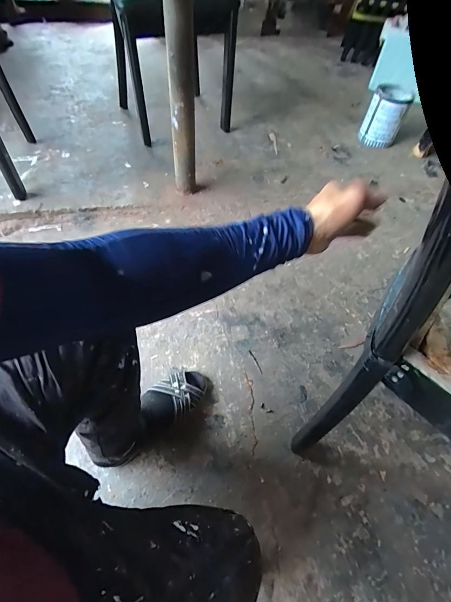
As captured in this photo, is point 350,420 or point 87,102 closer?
point 350,420

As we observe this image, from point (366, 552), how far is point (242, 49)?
2.45 metres

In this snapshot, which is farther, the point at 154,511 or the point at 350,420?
the point at 350,420

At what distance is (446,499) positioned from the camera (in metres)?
0.65

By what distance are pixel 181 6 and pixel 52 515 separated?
1.01 metres

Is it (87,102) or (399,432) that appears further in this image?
(87,102)

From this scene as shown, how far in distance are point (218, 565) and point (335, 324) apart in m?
0.62

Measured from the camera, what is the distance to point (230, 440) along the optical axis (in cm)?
69.3

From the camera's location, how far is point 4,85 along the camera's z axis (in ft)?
4.01

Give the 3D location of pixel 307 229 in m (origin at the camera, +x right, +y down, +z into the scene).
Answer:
(0.097, -0.084, 0.374)

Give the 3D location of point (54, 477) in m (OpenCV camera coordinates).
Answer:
(-0.190, 0.197, 0.356)

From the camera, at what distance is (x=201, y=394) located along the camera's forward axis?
0.73m

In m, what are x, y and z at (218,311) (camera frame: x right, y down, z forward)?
(-0.019, 0.029, 0.882)

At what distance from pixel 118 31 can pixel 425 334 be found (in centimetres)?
136.4

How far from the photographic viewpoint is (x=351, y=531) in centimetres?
60.8

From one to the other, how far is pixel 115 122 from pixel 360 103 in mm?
1237

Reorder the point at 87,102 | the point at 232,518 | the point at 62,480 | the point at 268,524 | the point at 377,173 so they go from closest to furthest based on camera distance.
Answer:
1. the point at 62,480
2. the point at 232,518
3. the point at 268,524
4. the point at 377,173
5. the point at 87,102

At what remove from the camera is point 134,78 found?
4.018 feet

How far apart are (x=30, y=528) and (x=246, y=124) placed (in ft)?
5.19

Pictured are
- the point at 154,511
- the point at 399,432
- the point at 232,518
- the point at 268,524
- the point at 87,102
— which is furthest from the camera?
the point at 87,102

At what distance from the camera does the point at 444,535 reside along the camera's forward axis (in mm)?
614

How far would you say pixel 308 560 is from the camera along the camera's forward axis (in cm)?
57.7

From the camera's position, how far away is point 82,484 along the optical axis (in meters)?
0.37
